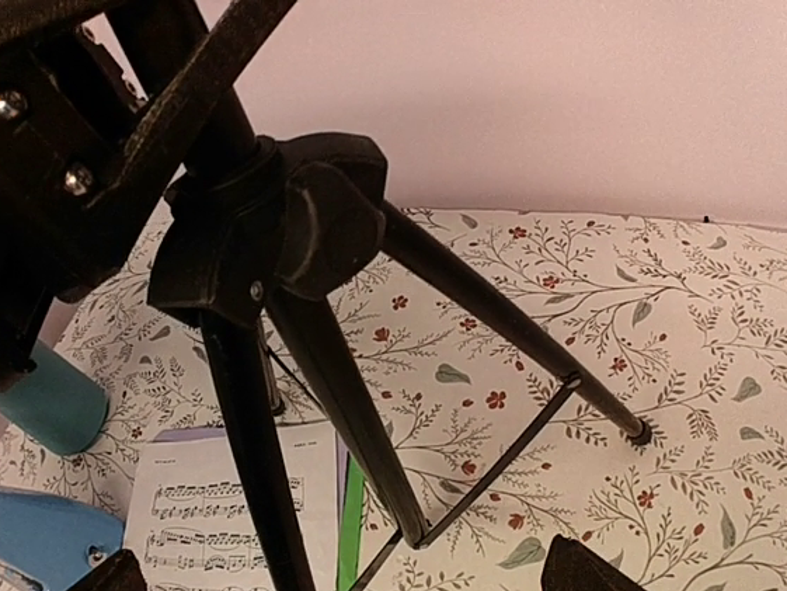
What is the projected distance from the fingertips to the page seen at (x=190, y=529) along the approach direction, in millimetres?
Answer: That'd be 208 mm.
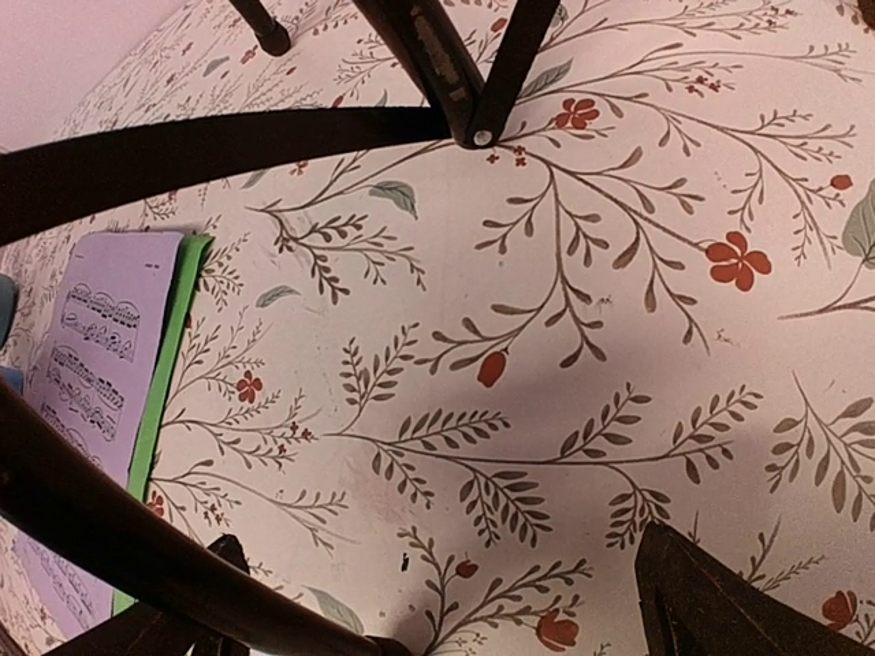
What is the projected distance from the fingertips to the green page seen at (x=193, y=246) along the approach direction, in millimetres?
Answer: That'd be 150 mm.
